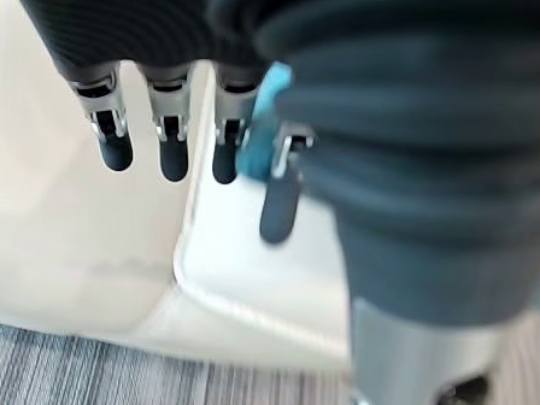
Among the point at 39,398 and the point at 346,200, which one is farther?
the point at 39,398

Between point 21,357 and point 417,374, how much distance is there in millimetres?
585

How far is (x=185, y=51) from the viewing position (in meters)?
0.082

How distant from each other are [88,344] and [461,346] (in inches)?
23.30

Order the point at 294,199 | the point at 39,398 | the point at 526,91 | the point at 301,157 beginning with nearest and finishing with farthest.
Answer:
1. the point at 526,91
2. the point at 301,157
3. the point at 294,199
4. the point at 39,398

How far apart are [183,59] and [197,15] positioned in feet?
0.052

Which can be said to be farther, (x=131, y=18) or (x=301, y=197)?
(x=301, y=197)

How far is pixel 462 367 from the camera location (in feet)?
0.214

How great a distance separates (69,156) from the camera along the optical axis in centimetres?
22.0

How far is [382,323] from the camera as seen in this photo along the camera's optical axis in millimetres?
67

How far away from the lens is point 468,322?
61mm

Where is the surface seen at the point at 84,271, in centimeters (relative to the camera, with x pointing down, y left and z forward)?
(4.5, 12.0, 23.2)

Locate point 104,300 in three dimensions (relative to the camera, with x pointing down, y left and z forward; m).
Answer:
(0.068, 0.115, 0.249)

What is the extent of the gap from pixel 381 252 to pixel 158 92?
4.70 inches

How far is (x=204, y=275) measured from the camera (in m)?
0.265

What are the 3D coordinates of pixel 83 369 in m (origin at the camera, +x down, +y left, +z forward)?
(0.248, 0.277, 0.521)

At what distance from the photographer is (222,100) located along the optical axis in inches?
5.81

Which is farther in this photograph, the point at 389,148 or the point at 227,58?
the point at 227,58

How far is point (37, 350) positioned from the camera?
0.495 meters

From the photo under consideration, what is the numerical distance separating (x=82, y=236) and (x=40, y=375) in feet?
1.313

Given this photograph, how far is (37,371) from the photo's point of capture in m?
0.487

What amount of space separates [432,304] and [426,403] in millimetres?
23

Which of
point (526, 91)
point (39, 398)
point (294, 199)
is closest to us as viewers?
point (526, 91)
